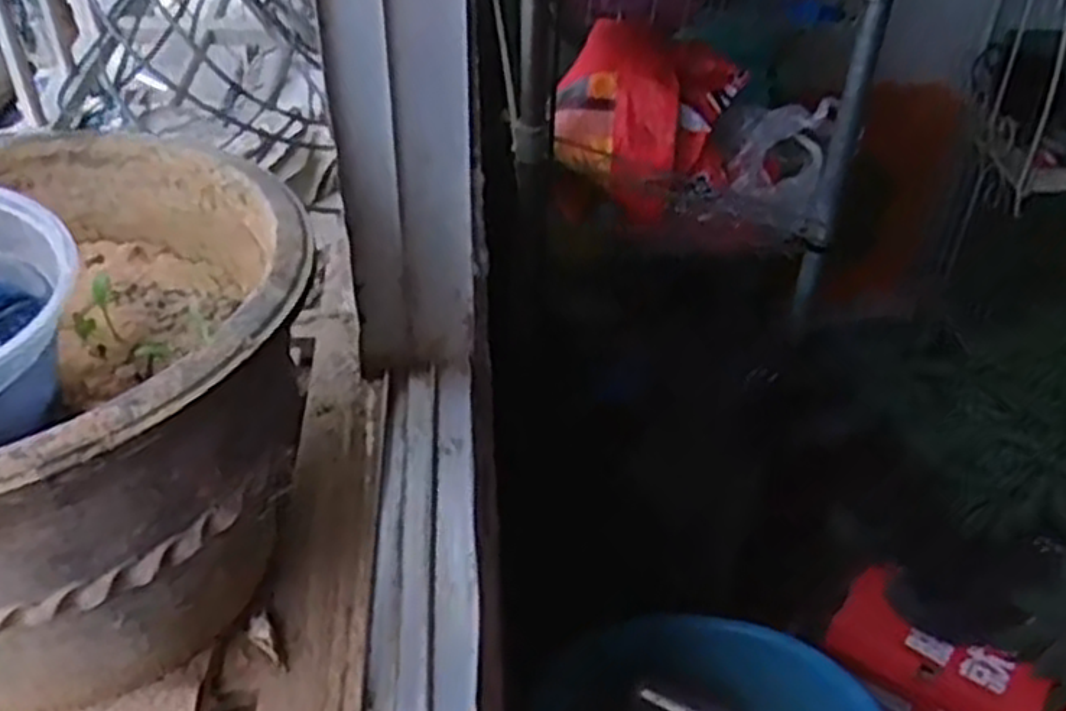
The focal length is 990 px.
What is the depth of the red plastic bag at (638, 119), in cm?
101.5
